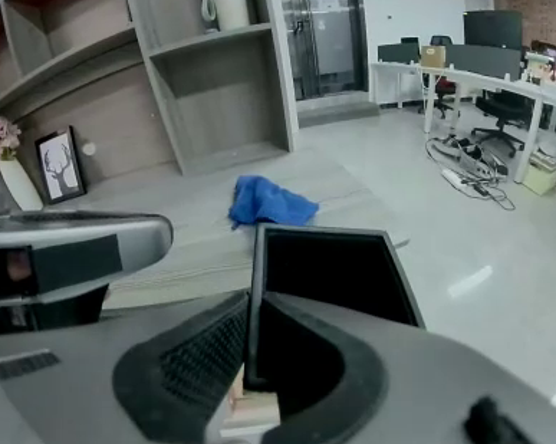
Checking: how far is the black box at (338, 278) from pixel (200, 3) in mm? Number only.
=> 596
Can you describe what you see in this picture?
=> I see my gripper in front of a light wood-look surface with a crumpled cloth and a dark rectangular object with a pale rim on it, shelving with a framed deer picture to the left, and an office with desks and chairs in the background.
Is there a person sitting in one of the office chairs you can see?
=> No, nobody is sitting in the office chairs.
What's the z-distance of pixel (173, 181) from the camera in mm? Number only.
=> 446
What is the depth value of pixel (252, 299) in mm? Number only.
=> 113
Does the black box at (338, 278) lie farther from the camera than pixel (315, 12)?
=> No
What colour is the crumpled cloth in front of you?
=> Blue.
